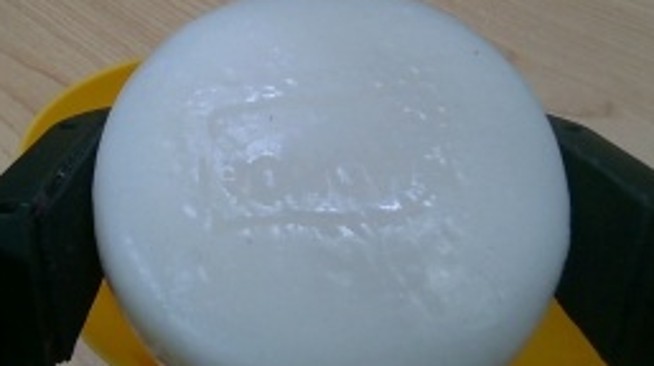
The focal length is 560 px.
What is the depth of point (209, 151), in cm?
7.2
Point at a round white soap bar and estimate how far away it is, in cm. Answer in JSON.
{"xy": [332, 186], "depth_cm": 6.9}
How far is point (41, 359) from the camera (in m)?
0.068
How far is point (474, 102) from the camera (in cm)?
7.5
